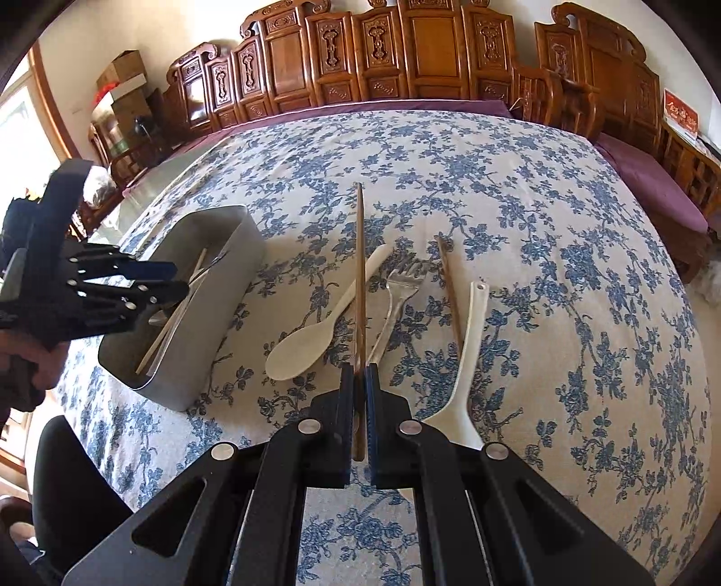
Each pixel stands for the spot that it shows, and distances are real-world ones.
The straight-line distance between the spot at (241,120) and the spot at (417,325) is 162.9 cm.
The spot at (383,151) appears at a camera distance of 38.9 cm.
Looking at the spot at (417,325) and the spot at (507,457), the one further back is the spot at (417,325).
